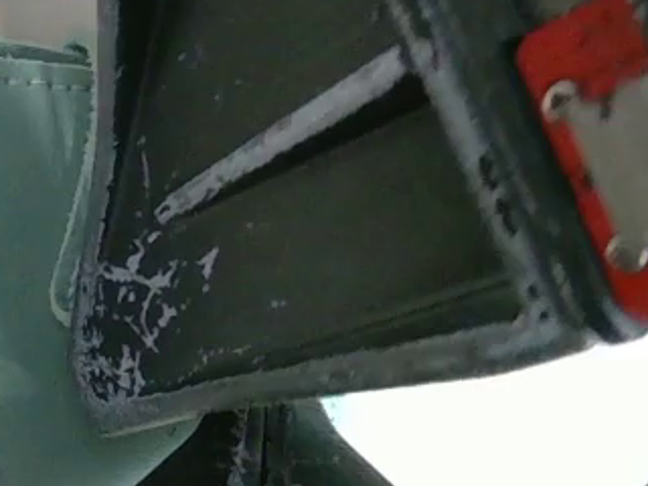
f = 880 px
A straight line from the surface at [1, 428] to the surface at [150, 440] would be 2.8 cm long.
In this photo, of the surface at [51, 361] and the surface at [454, 474], the more distant one is the surface at [454, 474].
Measured from the camera, the closer of the surface at [150, 440] and the surface at [300, 189] is the surface at [300, 189].
The camera's distance to the surface at [1, 428] comes out to 12.7 cm.
The direct distance between the surface at [51, 361] and the surface at [612, 456] works out to 21.4 cm.
